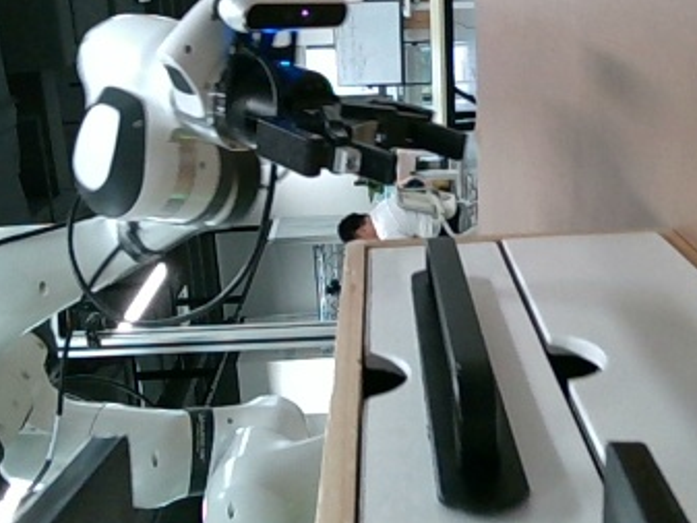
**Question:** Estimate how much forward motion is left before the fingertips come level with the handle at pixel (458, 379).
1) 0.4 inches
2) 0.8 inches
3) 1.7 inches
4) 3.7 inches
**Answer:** 4)

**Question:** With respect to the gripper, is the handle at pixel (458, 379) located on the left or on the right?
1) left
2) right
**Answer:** 2)

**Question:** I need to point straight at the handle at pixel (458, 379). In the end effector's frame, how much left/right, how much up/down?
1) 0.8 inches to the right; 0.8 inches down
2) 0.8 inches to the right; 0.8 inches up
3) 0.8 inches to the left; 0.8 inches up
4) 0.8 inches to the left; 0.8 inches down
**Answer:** 1)

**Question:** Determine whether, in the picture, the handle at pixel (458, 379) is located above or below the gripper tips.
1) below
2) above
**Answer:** 2)

